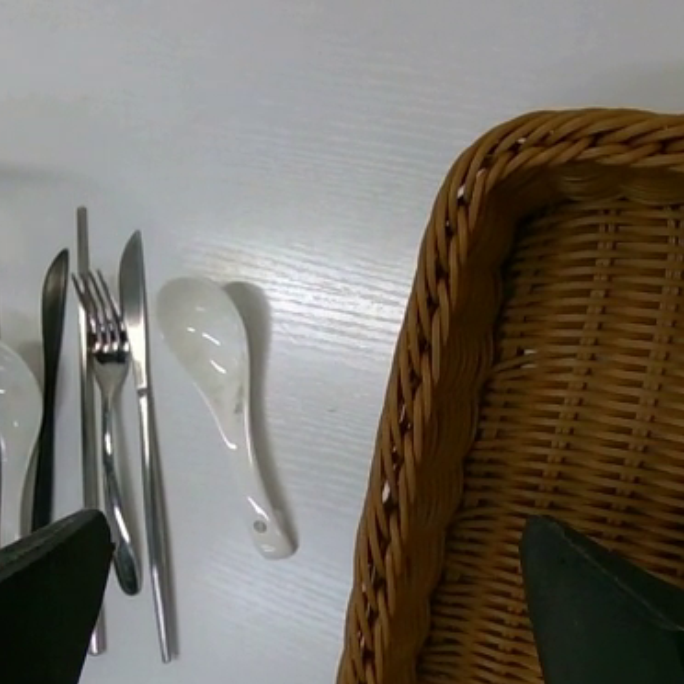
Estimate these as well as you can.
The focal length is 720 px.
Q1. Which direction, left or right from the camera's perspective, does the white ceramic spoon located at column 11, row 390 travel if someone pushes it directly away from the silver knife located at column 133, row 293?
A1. Left

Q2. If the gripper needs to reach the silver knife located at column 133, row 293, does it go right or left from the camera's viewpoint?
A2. Left

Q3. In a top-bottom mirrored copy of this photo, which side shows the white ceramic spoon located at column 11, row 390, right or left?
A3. Left

